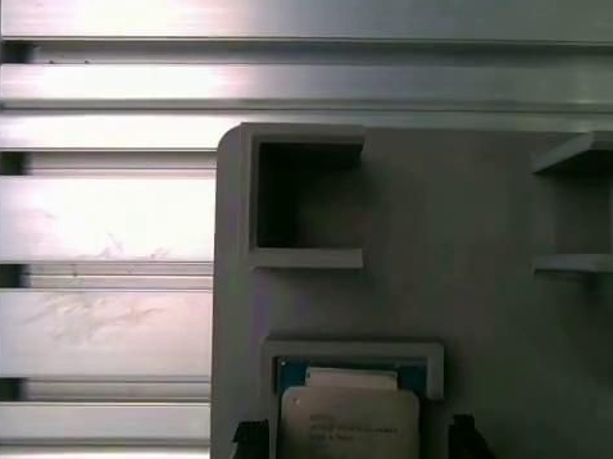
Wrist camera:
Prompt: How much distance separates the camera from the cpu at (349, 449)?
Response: 152 mm, roughly.

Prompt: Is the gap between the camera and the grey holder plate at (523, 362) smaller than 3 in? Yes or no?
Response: No.

